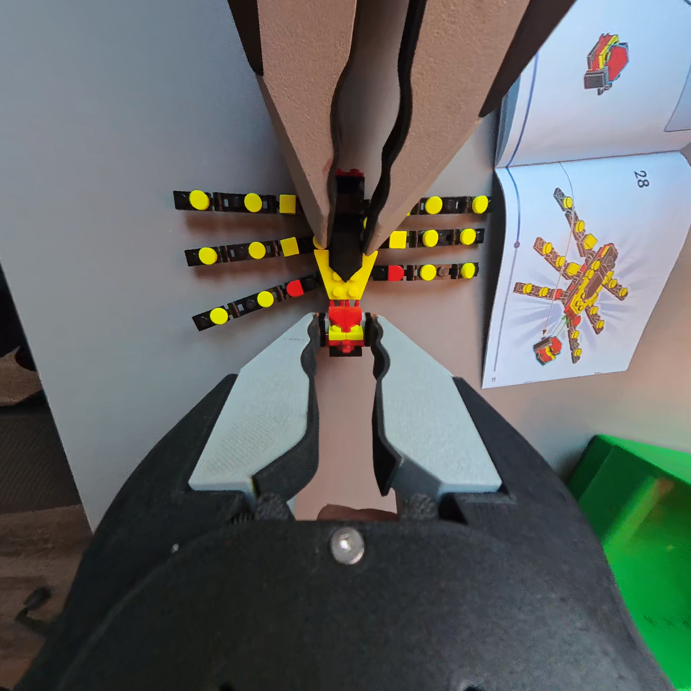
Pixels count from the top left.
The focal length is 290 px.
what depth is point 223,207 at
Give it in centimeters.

13.9 centimeters

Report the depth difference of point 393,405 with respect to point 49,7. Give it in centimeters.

-3.6 centimeters

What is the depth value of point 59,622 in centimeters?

4.4 centimeters

